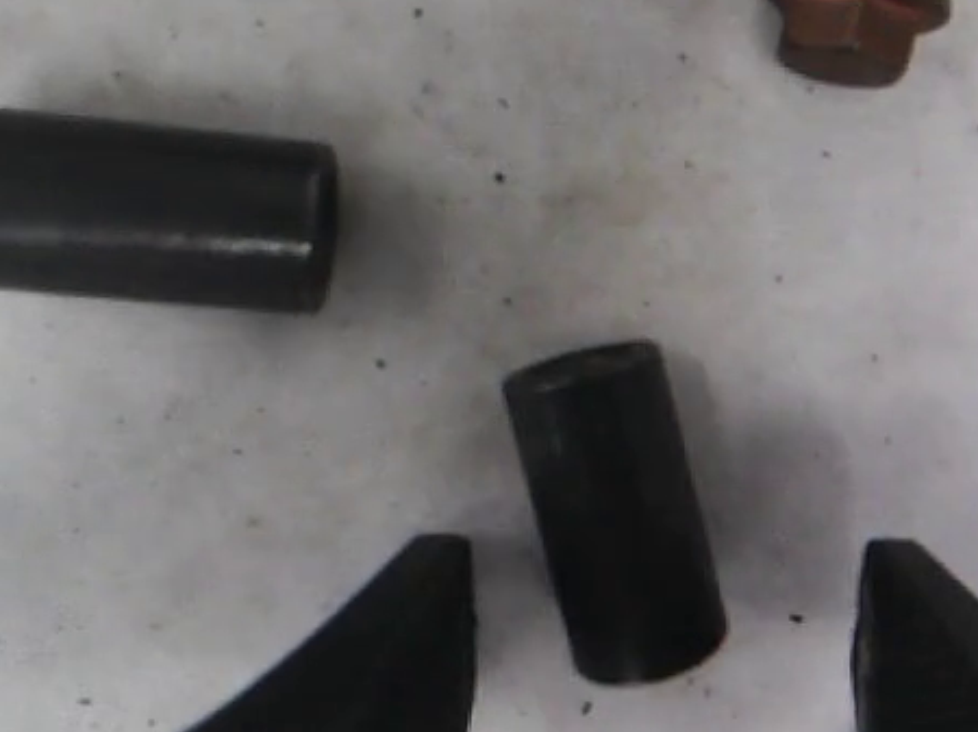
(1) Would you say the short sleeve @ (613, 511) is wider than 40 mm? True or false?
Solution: false
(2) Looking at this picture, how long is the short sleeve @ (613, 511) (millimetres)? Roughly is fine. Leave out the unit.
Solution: 36
